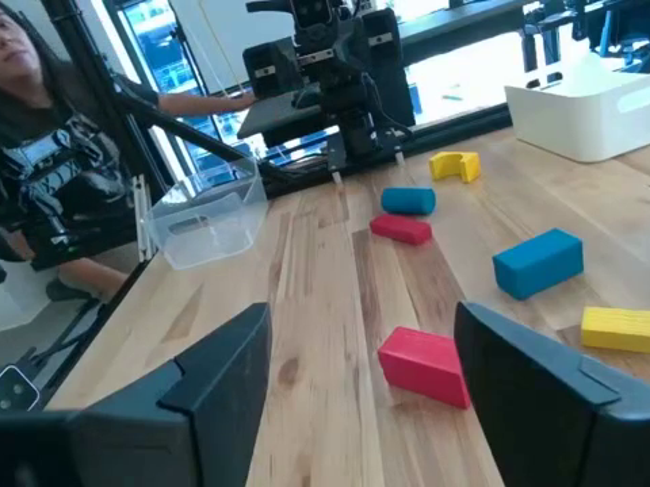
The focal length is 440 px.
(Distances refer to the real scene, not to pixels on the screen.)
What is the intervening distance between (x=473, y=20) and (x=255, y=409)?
117.2 centimetres

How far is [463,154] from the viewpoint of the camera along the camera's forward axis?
1.875 ft

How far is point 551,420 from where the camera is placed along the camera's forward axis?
0.223 feet

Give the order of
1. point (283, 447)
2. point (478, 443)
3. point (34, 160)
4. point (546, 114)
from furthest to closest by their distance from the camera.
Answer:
point (34, 160) > point (546, 114) > point (283, 447) > point (478, 443)

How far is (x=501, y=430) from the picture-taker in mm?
83

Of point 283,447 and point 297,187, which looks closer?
point 283,447

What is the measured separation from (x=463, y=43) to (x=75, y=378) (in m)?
1.065

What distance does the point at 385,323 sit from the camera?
1.196 feet

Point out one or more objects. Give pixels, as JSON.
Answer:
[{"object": "person", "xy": [8, 81]}]

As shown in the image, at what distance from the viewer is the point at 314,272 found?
48.2 cm

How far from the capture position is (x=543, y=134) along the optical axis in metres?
0.564

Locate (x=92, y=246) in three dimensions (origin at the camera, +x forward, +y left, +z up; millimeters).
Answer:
(810, 429, -6)

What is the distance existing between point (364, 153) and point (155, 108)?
345 mm

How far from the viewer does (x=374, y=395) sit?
30.0 cm

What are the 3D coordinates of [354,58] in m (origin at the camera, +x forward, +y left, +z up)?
(0.595, -0.040, 0.251)

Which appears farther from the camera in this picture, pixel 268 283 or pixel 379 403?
pixel 268 283

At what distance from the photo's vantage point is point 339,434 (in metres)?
0.280

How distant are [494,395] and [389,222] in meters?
0.422
